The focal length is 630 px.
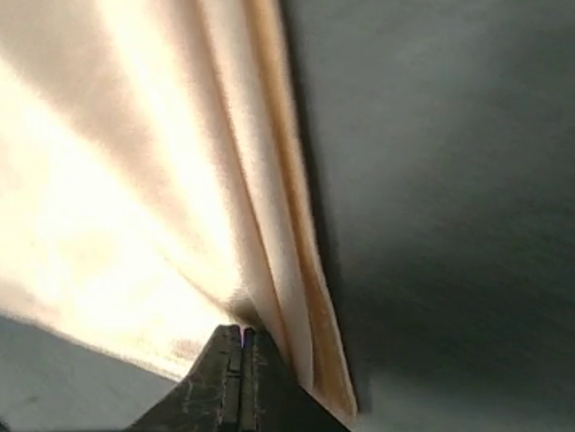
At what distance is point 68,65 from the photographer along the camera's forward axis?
0.504 ft

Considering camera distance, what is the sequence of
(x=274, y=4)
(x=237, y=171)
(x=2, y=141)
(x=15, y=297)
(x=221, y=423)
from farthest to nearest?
(x=15, y=297) > (x=2, y=141) > (x=237, y=171) > (x=274, y=4) > (x=221, y=423)

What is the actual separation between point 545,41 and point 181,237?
0.092 meters

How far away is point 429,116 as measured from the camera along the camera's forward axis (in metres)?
0.100

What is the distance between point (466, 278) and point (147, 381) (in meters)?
0.130

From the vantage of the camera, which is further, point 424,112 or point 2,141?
point 2,141

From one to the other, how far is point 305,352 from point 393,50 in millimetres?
67

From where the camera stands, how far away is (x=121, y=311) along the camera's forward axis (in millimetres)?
183

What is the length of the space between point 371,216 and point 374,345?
2.9 cm

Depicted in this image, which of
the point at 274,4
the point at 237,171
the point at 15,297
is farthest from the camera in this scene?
the point at 15,297

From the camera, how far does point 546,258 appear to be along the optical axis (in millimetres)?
97

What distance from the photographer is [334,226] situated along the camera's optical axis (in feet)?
0.398

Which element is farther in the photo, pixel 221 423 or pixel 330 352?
pixel 330 352

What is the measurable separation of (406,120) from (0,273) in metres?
0.187

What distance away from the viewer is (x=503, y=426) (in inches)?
4.51

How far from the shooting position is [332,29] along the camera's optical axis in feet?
0.344

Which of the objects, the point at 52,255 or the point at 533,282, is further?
the point at 52,255

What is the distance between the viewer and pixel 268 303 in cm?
13.8

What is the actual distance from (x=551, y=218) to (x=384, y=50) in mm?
36

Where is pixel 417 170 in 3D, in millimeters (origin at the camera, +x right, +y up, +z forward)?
(21, 7, 105)

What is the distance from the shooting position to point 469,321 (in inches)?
4.34

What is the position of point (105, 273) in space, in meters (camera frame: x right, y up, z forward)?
(-0.053, -0.017, 0.182)

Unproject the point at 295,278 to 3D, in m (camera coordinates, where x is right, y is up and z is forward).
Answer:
(0.002, -0.013, 0.130)
